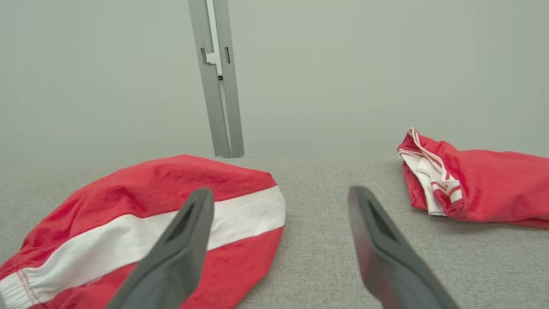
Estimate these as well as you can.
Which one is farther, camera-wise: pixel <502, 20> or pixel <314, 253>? pixel <502, 20>
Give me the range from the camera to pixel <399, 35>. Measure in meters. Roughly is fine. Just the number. 0.72
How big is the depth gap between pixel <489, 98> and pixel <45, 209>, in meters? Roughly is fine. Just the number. 0.35
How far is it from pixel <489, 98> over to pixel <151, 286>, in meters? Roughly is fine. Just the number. 0.87
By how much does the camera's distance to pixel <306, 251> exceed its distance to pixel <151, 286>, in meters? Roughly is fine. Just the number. 0.23
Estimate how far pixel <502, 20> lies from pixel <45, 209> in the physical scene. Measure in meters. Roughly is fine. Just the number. 0.87
